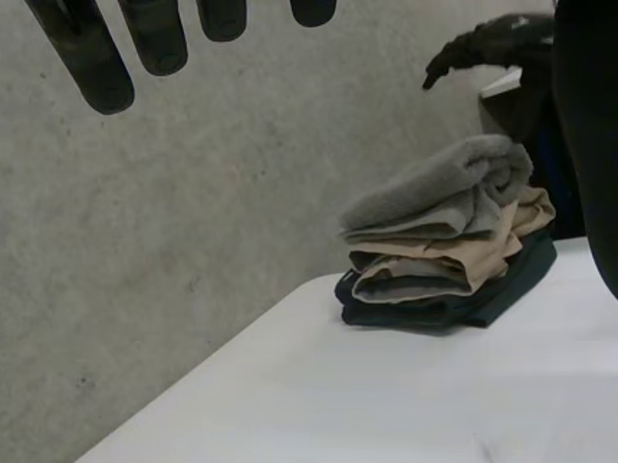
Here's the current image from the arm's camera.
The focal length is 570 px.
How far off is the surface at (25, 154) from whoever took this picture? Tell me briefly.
It's roughly 0.698 m from the lens.

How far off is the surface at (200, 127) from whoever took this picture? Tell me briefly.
It's roughly 0.906 m from the lens.

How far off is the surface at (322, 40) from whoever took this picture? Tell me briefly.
It's roughly 1.176 m from the lens.

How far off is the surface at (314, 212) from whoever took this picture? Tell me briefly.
It's roughly 1.077 m from the lens.

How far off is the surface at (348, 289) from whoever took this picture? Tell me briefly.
It's roughly 0.707 m from the lens.

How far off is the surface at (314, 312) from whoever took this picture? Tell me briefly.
It's roughly 0.844 m from the lens.

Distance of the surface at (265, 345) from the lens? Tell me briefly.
The camera is 0.795 m from the surface at (265, 345).

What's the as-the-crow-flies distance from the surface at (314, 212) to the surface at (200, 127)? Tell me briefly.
My estimate is 0.282 m.

